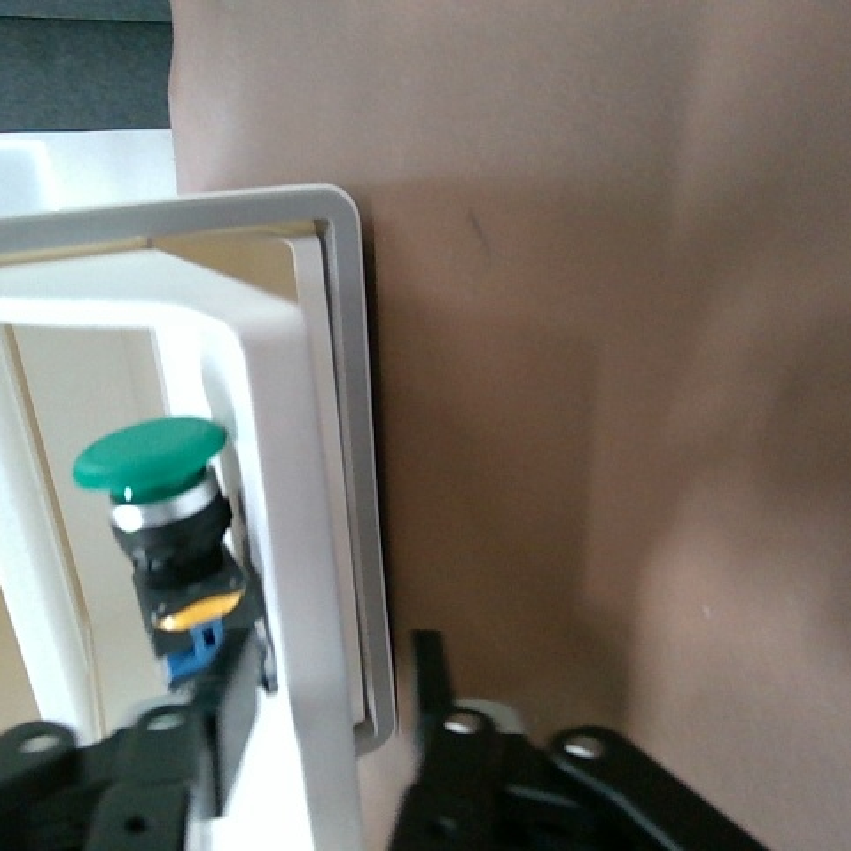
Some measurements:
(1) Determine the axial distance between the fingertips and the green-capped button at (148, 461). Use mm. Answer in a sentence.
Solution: Along the tool axis, the green-capped button at (148, 461) sits beyond the tool tip by 7 mm.
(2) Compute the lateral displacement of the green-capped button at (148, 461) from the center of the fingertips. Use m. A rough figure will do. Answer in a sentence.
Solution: With respect to the gripper tips, the lateral displacement of the green-capped button at (148, 461) is 0.04 m to the left.
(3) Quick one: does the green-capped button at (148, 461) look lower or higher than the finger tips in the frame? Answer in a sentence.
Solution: In the frame, the green-capped button at (148, 461) appears higher than the finger tips.
